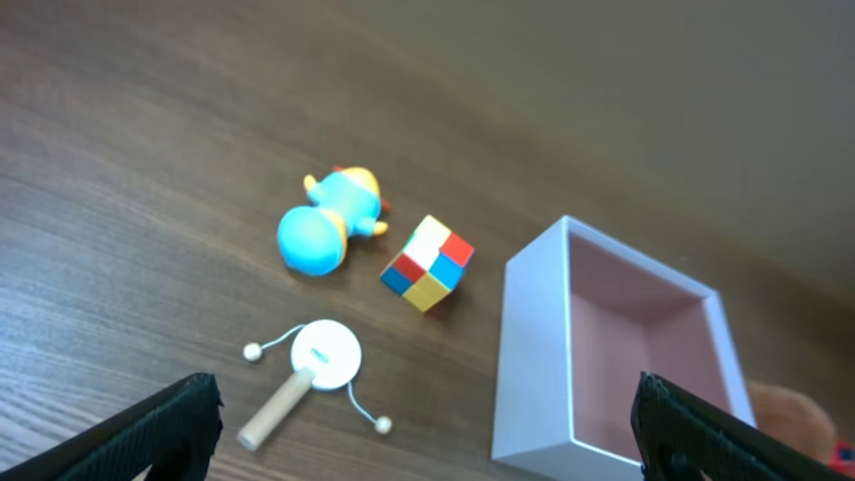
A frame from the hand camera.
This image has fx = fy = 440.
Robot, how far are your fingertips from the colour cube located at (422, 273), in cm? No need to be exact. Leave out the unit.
24
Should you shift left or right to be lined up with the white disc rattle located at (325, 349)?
left
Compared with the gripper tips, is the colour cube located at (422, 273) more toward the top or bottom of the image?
top
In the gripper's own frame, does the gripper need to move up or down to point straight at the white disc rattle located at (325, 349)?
down
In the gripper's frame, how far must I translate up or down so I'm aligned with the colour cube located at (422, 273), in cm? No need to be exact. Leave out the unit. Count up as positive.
-10
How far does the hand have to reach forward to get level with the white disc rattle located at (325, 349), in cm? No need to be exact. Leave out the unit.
17
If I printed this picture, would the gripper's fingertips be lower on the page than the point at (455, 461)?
no
